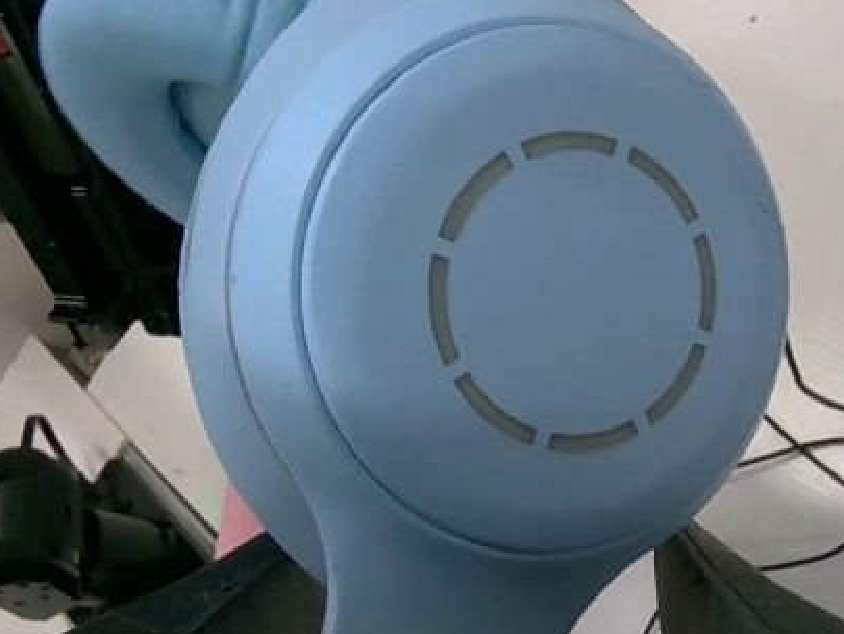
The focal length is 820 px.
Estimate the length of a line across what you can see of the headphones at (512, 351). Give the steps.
Actual span ≈ 7.5 cm
Opposite edges: (209, 429), (787, 282)
Apparent span = √((787 - 209)² + (429 - 282)²) = 596 px
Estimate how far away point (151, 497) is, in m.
0.59
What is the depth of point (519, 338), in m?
0.09
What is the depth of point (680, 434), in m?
0.10
